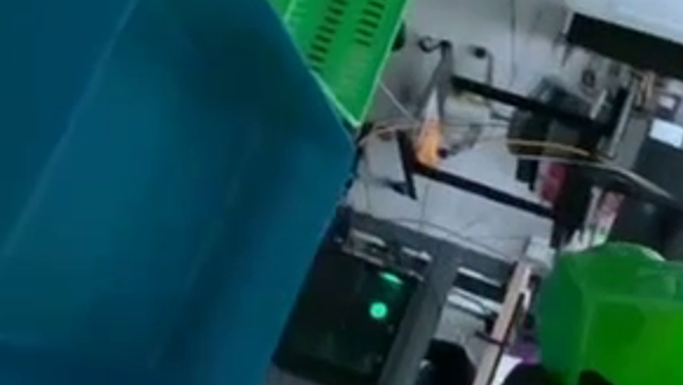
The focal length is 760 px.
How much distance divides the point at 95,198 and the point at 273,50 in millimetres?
112

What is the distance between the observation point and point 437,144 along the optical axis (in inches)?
142.69

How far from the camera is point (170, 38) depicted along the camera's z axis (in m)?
0.41

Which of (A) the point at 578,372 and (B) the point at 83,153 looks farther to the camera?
(B) the point at 83,153

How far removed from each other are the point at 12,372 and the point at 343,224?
9.864 ft

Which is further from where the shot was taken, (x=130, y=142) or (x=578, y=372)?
(x=130, y=142)

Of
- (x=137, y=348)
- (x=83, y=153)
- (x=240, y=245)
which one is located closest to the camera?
(x=83, y=153)

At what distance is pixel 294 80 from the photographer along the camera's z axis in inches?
16.97

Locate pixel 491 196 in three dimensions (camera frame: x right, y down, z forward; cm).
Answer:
(73.6, 1.7, 368.3)

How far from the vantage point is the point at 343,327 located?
300.5 centimetres

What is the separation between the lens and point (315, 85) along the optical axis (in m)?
0.43

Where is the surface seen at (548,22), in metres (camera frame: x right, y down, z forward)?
(1.332, -1.093, 4.878)

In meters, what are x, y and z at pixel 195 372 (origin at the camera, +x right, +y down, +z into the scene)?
(-0.087, 0.111, 0.483)

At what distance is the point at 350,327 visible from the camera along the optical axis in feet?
9.85

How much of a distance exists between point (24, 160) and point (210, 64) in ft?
0.62

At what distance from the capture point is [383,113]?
3.36 m

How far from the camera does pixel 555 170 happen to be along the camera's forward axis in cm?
355.8

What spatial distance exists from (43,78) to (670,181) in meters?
3.39

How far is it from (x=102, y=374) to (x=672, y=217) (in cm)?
318.0

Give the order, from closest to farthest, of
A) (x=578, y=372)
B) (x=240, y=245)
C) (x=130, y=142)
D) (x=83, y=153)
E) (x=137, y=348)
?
(x=578, y=372) → (x=83, y=153) → (x=130, y=142) → (x=137, y=348) → (x=240, y=245)

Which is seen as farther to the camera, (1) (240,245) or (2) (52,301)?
(1) (240,245)

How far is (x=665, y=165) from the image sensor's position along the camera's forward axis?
10.813 ft

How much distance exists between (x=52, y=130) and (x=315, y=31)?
29.6 centimetres
